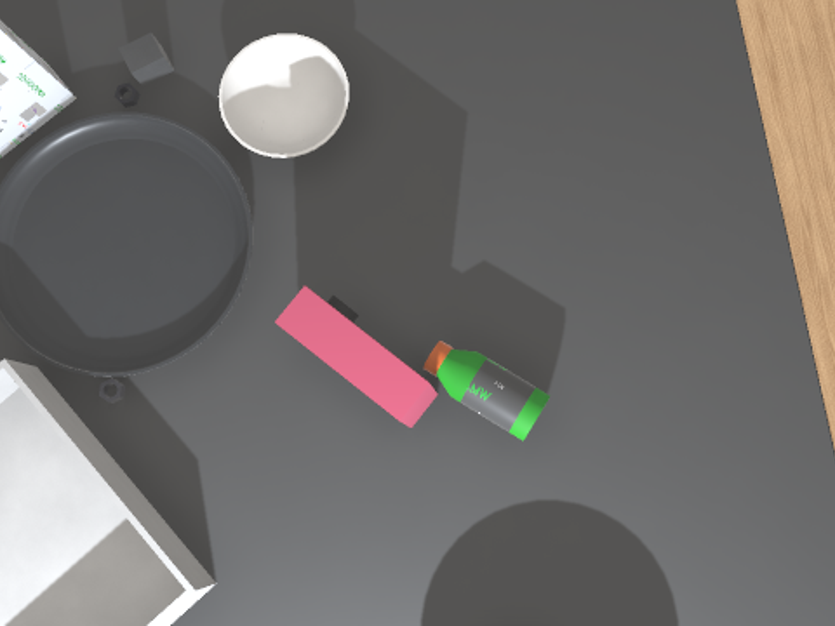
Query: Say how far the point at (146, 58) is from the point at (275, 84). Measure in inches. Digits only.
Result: 4.8
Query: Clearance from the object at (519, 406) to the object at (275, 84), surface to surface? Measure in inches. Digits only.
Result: 8.4
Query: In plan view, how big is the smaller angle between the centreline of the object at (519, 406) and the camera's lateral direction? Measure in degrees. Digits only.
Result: 32
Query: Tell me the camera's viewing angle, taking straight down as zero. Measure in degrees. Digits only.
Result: 11
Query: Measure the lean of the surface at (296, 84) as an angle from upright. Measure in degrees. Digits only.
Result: 89
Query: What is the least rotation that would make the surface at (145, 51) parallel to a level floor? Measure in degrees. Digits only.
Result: 0
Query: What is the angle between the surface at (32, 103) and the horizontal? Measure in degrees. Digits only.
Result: 90
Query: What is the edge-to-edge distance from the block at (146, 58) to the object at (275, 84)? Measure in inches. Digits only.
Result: 2.4
